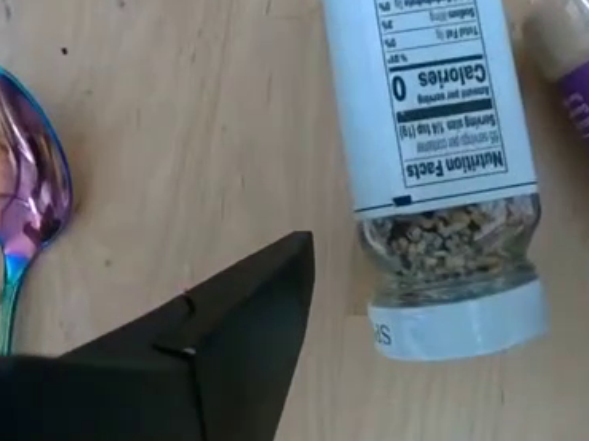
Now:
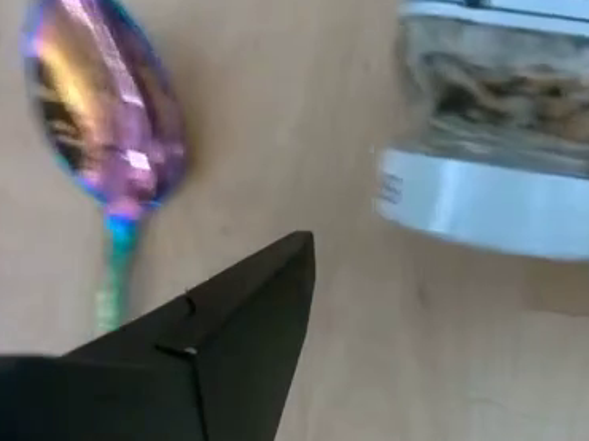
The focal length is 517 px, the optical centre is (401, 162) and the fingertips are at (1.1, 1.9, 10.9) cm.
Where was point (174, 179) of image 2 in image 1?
[63, 221]
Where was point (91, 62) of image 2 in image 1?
out of view
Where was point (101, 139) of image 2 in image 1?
[0, 189]
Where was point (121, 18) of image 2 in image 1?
[21, 96]
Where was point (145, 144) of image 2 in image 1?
[38, 193]
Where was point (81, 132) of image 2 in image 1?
out of view
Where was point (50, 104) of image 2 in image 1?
out of view
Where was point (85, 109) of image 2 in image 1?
out of view
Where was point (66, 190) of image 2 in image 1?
out of view
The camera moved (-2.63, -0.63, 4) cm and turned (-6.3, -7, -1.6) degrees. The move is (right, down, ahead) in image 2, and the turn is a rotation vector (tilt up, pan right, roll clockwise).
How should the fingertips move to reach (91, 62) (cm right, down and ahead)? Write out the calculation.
In image 1: out of view, so can't triangulate
Estimated depth ≈ 10.6 cm
Right of the camera = (x − centre x) × depth / focal length = (91 − 401) × 10.6 / 517 = -6.4 cm
Down from the camera = (y − centre y) × depth / focal length = (62 − 162) × 10.6 / 517 = -2.1 cm
From the fingertips = (right, down, depth) − fingertips = (-6.4, -2.1, 10.6) − (1.1, 1.9, 10.9) = (-7.5, -4.0, -0.3) cm
If I closed now, would that point be between the fingertips? no
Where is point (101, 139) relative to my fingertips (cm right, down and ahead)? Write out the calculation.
In image 1: (0, 189)
Lens distortion: small
Corrected for the turn = (0, 189) rotated by (6.3, 7, 1.6) degrees = (93, 123)
Shift in y = 123 − 139 = -16 px
Pixels from centre = 123 − 162 = -39 px
Depth = (focal length × move down − pixels from centre × move ahead) / shift = (517 × (-0.63) − (-39) × 4) / (-16) = (-325.71 − (-156)) / (-16) = -169.71 / (-16) = 10.6 cm
Right of the camera = (x − centre x) × depth / focal length = (101 − 401) × 10.6 / 517 = -6.2 cm
Down from the camera = (y − centre y) × depth / focal length = (139 − 162) × 10.6 / 517 = -0.5 cm
From the fingertips = (right, down, depth) − fingertips = (-6.2, -0.5, 10.6) − (1.1, 1.9, 10.9) = (-7.3, -2.4, -0.3) cm
If I closed now, would that point be between the fingertips? no
